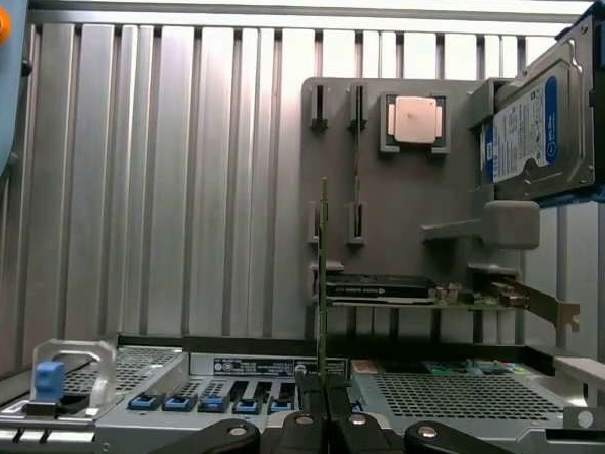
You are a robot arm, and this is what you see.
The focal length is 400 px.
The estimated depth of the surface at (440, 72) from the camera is 15.6 inches.
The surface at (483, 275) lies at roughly 13.7 inches from the camera.
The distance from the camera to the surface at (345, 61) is 15.5 inches.
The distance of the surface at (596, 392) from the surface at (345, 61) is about 13.5 inches.
